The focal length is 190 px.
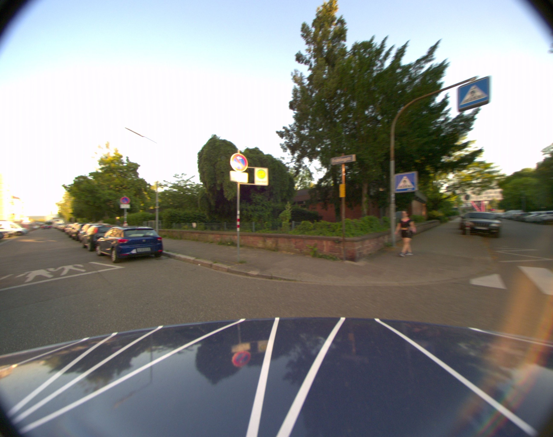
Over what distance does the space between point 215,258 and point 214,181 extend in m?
3.71

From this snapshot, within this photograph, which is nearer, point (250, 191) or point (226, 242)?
point (226, 242)

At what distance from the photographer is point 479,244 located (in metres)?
10.1

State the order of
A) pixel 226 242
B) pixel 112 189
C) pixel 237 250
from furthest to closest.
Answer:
pixel 112 189, pixel 226 242, pixel 237 250

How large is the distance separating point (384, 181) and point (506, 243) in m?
7.29

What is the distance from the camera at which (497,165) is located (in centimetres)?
2724

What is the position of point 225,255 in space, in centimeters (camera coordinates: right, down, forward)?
(-230, 152, 854)

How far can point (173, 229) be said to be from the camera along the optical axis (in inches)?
662

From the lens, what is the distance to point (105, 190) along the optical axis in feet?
110

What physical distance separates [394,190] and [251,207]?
7464mm

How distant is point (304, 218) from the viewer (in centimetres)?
1738

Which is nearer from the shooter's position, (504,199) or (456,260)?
(456,260)

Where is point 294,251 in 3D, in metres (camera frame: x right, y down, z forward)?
(0.67, 1.21, 7.63)

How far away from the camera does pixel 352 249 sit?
20.0 feet

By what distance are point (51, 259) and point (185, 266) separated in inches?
309

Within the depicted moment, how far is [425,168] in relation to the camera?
1545 centimetres

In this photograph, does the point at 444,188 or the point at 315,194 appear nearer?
the point at 315,194

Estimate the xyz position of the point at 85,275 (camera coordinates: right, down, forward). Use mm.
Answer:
(-6410, 1823, 6465)

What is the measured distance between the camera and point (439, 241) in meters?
11.5

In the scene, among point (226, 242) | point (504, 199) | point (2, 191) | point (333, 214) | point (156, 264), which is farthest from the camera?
point (504, 199)

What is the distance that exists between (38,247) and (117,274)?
15005 millimetres

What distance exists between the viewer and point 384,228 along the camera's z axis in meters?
10.1

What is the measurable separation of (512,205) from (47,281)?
103 meters
